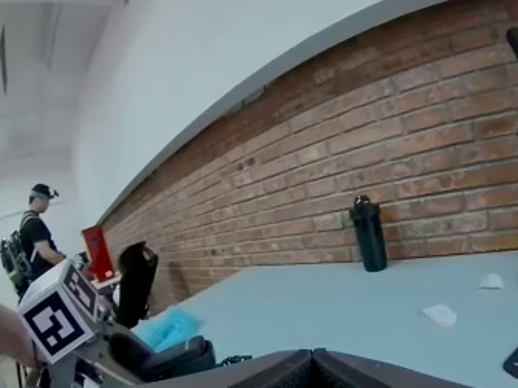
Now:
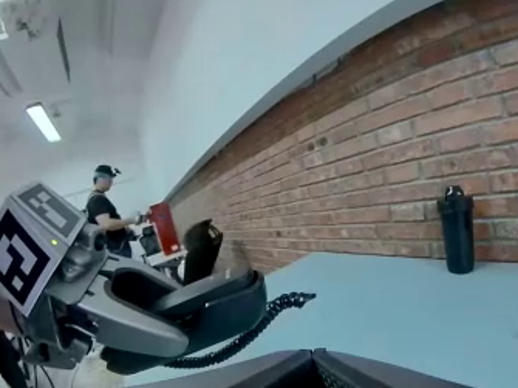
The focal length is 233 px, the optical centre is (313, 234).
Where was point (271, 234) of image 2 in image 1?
[206, 253]
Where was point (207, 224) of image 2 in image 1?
[141, 247]
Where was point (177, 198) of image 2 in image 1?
[110, 221]
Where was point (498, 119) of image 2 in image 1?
[399, 137]
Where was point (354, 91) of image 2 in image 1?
[278, 116]
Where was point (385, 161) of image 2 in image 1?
[306, 178]
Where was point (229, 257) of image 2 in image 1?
[165, 279]
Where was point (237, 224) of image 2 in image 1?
[172, 246]
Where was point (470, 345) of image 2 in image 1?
[379, 326]
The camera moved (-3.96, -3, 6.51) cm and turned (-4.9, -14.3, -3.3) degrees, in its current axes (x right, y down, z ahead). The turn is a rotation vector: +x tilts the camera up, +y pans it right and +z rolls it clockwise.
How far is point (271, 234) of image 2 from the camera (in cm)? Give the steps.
In image 1: (206, 253)
Lens distortion: too large to triangulate
Depth by eye ≈ 128.8 cm
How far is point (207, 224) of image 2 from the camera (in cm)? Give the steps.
In image 1: (141, 247)
Lens distortion: too large to triangulate
Depth by eye ≈ 143.0 cm
